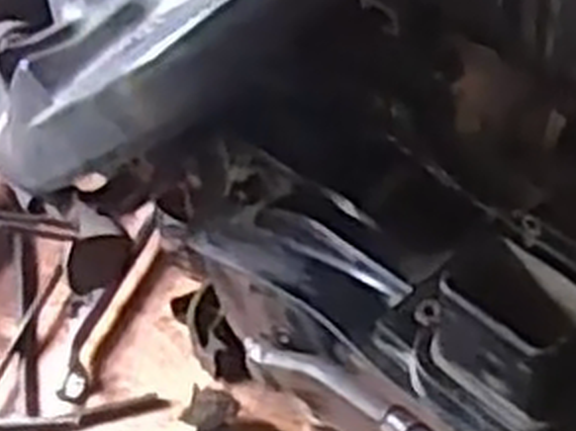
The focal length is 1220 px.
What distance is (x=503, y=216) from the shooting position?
0.512m

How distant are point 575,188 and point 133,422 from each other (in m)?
0.494

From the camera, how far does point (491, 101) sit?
52.1cm

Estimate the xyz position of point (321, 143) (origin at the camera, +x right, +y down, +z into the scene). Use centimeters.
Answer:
(1.6, -3.3, 56.2)

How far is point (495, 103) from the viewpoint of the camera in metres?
0.519

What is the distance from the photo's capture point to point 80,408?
935mm

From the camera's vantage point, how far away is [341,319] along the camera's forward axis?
1.664ft

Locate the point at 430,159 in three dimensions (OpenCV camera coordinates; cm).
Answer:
(6.3, -2.5, 53.6)

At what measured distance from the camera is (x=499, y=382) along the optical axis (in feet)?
1.483

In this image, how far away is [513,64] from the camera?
501 millimetres

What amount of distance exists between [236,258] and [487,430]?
16.9cm

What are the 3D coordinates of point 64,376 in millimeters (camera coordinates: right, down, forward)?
(-171, 124, 960)

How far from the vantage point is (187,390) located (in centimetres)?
93.8

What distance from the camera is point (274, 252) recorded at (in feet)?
1.856
